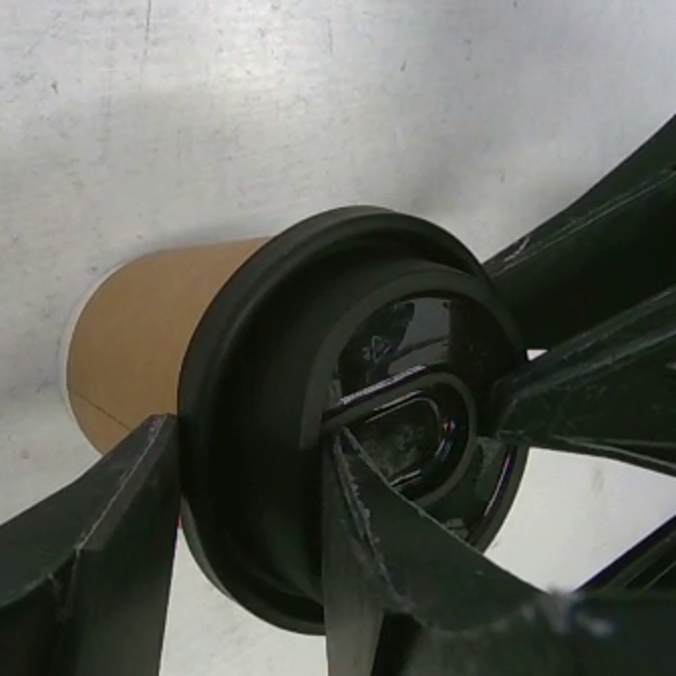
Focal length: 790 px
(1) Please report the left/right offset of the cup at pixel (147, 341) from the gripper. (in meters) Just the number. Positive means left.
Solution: 0.025
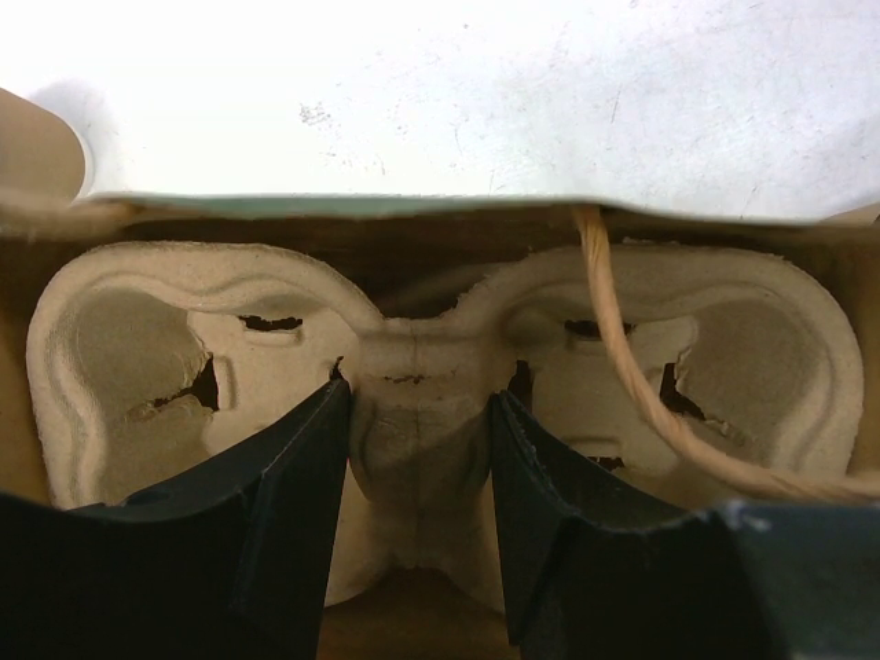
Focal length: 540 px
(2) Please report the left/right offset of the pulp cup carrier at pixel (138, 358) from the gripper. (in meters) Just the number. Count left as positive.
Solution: 0.076
